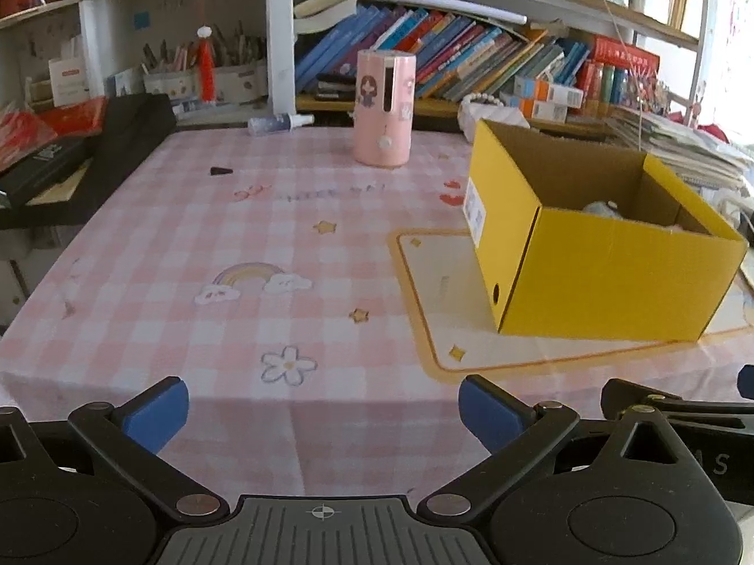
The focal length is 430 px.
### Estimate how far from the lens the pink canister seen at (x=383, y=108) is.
Maybe 56.1 cm.

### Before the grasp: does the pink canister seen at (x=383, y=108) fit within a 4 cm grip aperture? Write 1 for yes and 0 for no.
0

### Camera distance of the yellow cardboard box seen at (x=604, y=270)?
Depth: 28.6 cm.

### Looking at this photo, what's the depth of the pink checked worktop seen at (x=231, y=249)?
Close to 43.7 cm.

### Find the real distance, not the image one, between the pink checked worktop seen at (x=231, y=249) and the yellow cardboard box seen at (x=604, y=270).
Around 35.2 cm, point to point.

